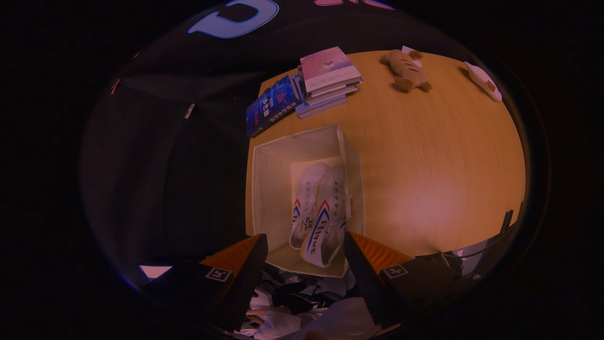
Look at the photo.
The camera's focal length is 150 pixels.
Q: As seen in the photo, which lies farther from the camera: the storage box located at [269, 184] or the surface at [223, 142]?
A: the surface at [223, 142]
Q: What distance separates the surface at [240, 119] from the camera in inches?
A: around 36.4 in
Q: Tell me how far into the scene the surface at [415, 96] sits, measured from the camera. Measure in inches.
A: around 12.1 in
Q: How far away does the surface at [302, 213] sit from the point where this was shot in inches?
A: around 15.0 in
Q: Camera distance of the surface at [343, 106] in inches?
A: around 16.6 in
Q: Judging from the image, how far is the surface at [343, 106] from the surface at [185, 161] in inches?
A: around 32.7 in
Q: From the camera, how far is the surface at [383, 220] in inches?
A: around 13.1 in
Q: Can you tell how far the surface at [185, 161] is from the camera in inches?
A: around 26.2 in
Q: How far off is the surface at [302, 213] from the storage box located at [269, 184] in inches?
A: around 4.7 in
